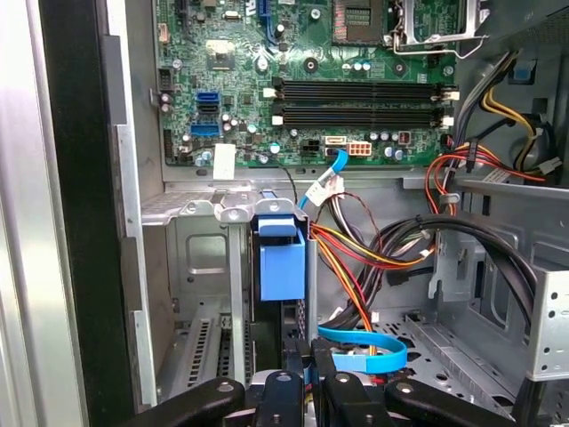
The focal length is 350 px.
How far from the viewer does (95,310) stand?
140 millimetres

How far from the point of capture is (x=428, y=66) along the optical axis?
29.5 cm

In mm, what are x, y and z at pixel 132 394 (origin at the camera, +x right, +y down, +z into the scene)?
(-65, 75, 148)

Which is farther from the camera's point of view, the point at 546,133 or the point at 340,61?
the point at 546,133

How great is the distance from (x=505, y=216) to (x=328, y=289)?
0.520 ft

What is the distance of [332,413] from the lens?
9.8cm

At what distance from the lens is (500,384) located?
0.24 m

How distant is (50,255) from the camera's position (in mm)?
133

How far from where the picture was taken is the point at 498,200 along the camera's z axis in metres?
0.25

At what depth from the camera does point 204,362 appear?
24.3 cm

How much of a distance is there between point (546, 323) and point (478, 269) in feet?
0.33

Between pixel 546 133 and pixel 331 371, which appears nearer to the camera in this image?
pixel 331 371

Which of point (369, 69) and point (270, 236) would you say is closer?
point (270, 236)

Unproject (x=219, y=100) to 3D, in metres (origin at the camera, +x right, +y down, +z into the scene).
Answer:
(-0.052, -0.094, 0.278)

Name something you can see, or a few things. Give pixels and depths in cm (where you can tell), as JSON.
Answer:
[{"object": "disk", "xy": [284, 266], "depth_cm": 16.2}, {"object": "loose flat blue data cable", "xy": [382, 363]}]

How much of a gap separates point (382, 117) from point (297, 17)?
105 mm

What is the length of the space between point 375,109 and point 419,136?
48 millimetres

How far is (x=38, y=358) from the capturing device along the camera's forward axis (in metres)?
0.14
